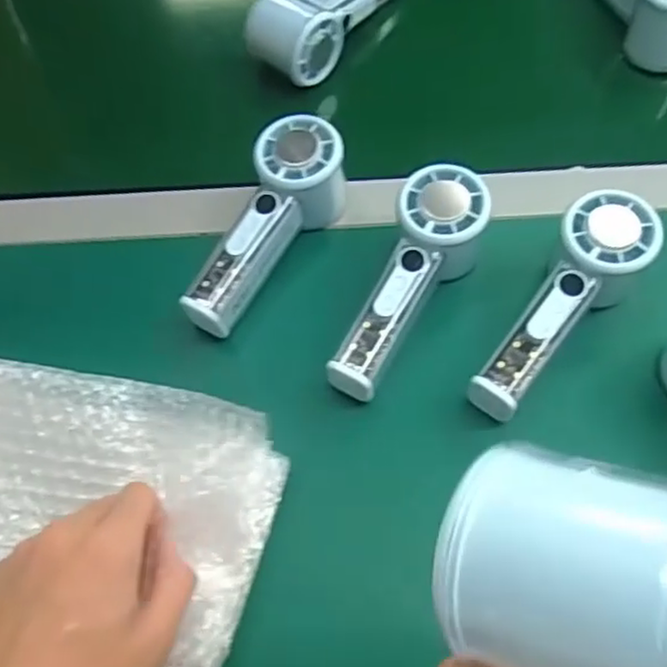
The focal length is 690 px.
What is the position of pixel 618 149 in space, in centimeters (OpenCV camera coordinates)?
(24.3, -15.7, 58.7)

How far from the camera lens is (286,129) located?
458 mm

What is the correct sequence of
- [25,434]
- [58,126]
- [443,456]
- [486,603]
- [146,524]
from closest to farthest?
[486,603], [146,524], [25,434], [443,456], [58,126]

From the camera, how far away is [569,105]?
59.1cm

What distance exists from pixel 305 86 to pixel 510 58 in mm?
190

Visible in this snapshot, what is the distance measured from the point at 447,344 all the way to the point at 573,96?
287mm

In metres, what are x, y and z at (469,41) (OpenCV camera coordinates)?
(0.119, -0.257, 0.606)

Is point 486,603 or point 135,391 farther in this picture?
point 135,391

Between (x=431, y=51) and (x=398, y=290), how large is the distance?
29.7 cm

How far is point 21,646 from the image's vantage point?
0.285 m

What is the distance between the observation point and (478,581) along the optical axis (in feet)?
0.536

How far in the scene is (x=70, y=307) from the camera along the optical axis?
1.667ft

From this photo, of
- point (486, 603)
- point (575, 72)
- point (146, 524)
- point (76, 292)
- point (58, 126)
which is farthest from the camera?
point (58, 126)

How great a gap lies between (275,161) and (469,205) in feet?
0.424

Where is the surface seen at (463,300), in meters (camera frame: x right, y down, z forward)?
(0.086, -0.022, 0.455)

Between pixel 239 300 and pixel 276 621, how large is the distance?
19.5 centimetres

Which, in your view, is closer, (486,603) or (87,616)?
(486,603)

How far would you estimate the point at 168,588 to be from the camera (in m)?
0.326

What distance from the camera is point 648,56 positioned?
1.790ft

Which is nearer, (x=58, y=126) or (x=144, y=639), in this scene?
(x=144, y=639)

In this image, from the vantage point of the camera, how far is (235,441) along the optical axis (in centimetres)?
35.9

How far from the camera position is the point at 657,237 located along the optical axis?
0.408 metres

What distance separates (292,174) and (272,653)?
0.940 ft
